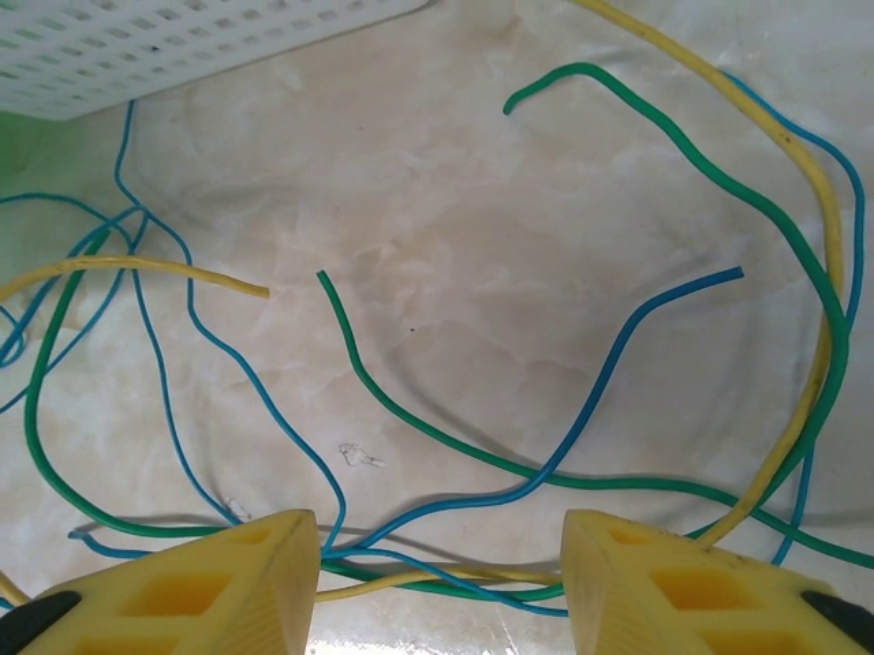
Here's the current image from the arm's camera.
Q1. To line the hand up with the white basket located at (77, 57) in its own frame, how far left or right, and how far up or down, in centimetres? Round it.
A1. left: 12 centimetres; up: 8 centimetres

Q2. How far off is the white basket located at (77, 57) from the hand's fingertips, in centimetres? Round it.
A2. ~20 centimetres

